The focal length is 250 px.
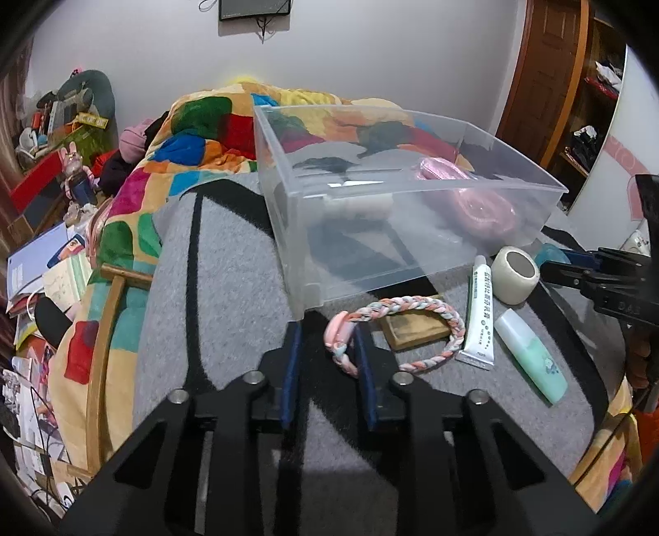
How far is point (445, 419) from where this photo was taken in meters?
0.06

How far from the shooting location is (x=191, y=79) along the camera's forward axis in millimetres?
1034

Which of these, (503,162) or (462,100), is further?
(462,100)

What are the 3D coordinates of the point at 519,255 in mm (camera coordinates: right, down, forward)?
(138, -8, 147)

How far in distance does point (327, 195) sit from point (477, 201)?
88mm

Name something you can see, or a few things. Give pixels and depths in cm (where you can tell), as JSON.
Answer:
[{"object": "mint green bottle", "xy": [531, 354], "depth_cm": 10.6}, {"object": "white bottle", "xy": [358, 203], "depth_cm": 9.1}, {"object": "clear plastic bin", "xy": [412, 230]}, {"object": "braided bracelet", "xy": [395, 330]}, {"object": "beige tape roll", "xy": [514, 273], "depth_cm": 13.3}, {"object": "colourful quilt", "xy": [197, 136], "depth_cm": 48.0}]

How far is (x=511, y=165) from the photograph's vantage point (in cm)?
20.7

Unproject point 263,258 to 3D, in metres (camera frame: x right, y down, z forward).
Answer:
(-0.043, -0.005, 0.161)

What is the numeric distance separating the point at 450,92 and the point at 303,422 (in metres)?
2.26

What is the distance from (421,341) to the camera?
0.399 ft

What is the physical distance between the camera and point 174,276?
5.72 inches

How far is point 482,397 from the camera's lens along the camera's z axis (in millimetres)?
62

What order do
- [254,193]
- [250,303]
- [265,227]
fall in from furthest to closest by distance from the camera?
1. [254,193]
2. [265,227]
3. [250,303]

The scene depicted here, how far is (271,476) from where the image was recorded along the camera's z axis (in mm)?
77

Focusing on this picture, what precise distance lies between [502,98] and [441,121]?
93.77 inches

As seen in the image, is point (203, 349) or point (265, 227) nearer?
point (203, 349)

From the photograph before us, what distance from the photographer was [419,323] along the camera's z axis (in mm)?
123

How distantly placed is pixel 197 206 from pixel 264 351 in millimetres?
152
